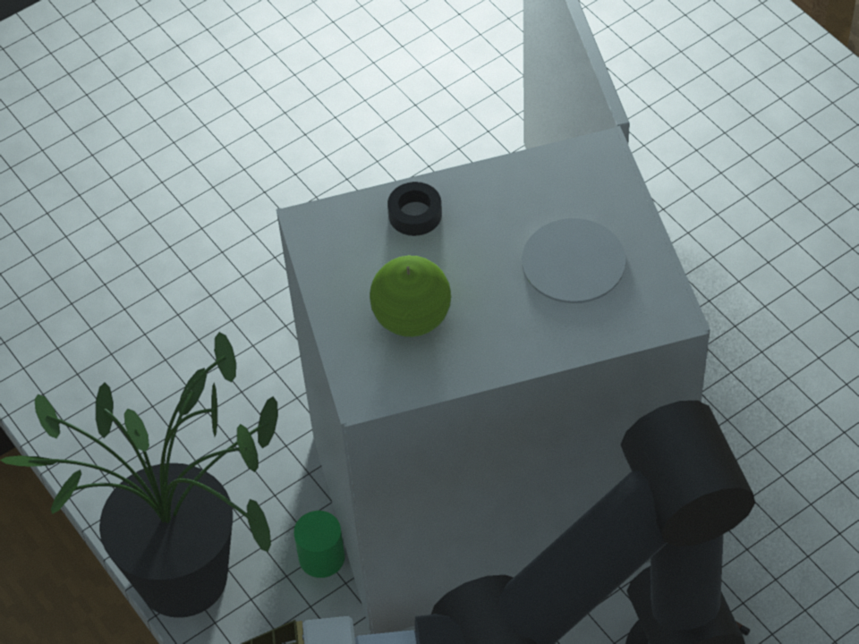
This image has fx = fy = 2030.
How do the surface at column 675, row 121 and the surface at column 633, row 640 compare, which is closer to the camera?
The surface at column 633, row 640
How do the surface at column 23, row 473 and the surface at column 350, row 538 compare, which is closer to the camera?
The surface at column 350, row 538
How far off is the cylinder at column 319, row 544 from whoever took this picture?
7.4 ft
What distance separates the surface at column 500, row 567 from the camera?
7.2 ft
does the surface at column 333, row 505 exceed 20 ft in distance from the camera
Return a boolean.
False
